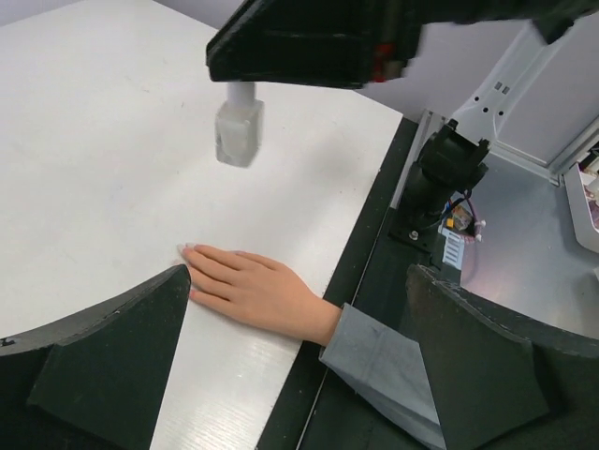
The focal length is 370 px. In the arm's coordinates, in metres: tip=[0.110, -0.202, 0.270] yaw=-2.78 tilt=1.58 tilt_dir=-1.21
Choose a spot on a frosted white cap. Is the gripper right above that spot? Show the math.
Frosted white cap: pixel (240, 91)
Spot straight below the gripper: (233, 419)
Gap right in the picture: about -0.036 m
Gap up in the picture: about 0.106 m
Picture right, in the arm's axes = (cos(yaw), sin(yaw)) = (cos(-2.78), sin(-2.78)) = (-0.935, -0.354)
Picture up, in the arm's axes = (-sin(yaw), cos(yaw)) = (0.354, -0.935)
Move = gap right * picture right + gap up * picture up = -0.036 * (-0.935, -0.354) + 0.106 * (0.354, -0.935) = (0.071, -0.086) m
Target = tip + move = (0.110, -0.202) + (0.071, -0.086) = (0.181, -0.288) m
Length of the move = sqrt(0.071^2 + (-0.086)^2) = 0.112 m
Lined up (within 0.02 m)? 0.112 >= 0.02, so no
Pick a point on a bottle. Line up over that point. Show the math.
Bottle: pixel (240, 112)
Spot straight below the gripper: (233, 419)
Gap right in the picture: about -0.034 m
Gap up in the picture: about 0.102 m
Picture right, in the arm's axes = (cos(yaw), sin(yaw)) = (cos(-2.78), sin(-2.78)) = (-0.935, -0.354)
Picture up, in the arm's axes = (-sin(yaw), cos(yaw)) = (0.354, -0.935)
Move = gap right * picture right + gap up * picture up = -0.034 * (-0.935, -0.354) + 0.102 * (0.354, -0.935) = (0.068, -0.083) m
Target = tip + move = (0.110, -0.202) + (0.068, -0.083) = (0.178, -0.285) m
Length of the move = sqrt(0.068^2 + (-0.083)^2) = 0.107 m
Lined up before the move (within 0.02 m)? 0.107 >= 0.02, so no
